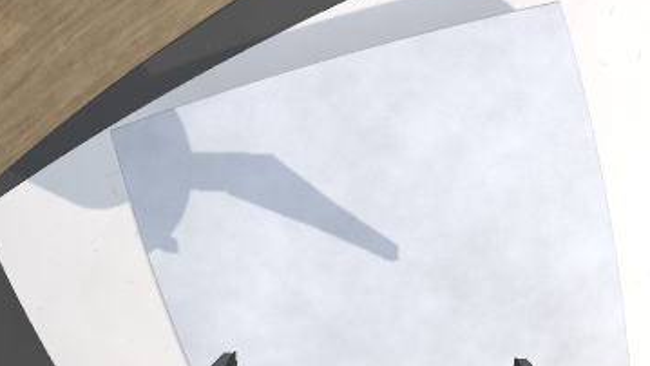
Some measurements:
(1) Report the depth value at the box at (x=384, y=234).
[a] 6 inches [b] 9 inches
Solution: [b]
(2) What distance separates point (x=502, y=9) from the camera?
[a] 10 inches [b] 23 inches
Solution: [a]
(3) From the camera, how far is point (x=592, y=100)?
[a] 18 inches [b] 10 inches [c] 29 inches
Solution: [b]
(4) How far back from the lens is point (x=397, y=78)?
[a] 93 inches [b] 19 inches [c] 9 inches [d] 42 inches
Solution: [c]
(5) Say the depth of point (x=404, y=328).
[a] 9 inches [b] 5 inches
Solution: [a]
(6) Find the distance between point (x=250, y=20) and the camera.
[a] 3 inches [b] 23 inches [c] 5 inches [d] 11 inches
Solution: [d]
